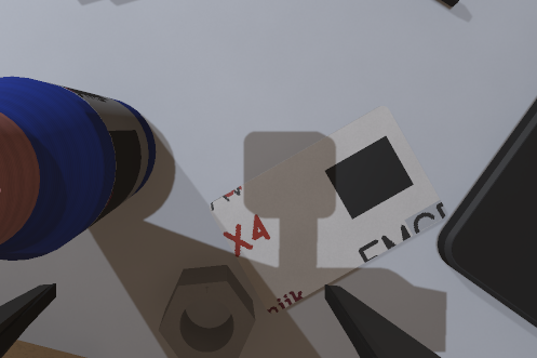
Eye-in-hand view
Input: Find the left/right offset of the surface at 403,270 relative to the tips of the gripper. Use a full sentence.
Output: The lateral move that lines the hand up with the surface at 403,270 is 3.5in right.
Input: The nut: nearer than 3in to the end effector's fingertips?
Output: yes
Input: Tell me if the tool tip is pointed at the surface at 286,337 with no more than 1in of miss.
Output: no
